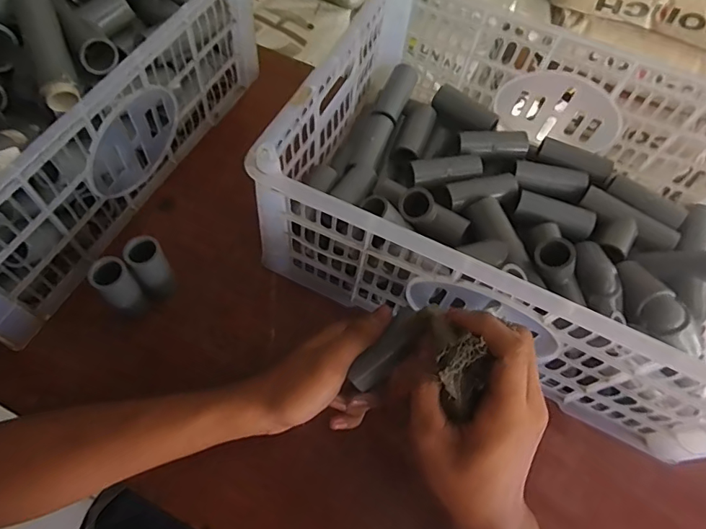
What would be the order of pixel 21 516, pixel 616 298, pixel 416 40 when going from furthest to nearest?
1. pixel 416 40
2. pixel 616 298
3. pixel 21 516

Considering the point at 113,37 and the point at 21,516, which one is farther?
the point at 113,37

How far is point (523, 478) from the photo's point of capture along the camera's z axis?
0.993 ft

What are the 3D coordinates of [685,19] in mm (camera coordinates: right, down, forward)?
(580, -431, 845)

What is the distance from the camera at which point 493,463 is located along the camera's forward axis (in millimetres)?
278

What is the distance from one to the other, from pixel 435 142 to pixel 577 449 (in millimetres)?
319

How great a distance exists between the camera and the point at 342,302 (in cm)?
43.1

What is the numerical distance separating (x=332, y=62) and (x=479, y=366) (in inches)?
10.28

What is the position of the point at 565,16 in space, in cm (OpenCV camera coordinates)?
(41.6, -48.8, 93.4)

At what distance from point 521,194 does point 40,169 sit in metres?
0.402

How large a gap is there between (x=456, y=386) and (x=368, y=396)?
0.266ft

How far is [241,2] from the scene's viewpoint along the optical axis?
1.549 ft

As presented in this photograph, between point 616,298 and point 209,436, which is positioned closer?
point 209,436

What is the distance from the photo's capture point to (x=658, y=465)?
0.402 meters

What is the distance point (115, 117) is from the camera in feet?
1.212

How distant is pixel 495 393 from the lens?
0.901 feet

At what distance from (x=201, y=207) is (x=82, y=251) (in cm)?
11.9

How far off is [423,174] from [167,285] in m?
0.262

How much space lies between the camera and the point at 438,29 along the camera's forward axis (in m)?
0.820

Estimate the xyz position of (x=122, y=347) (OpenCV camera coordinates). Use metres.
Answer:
(-0.201, 0.072, 0.386)

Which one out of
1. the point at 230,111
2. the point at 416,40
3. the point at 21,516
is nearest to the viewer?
the point at 21,516

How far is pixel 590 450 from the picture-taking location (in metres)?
0.401

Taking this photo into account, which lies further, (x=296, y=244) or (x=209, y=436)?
(x=296, y=244)
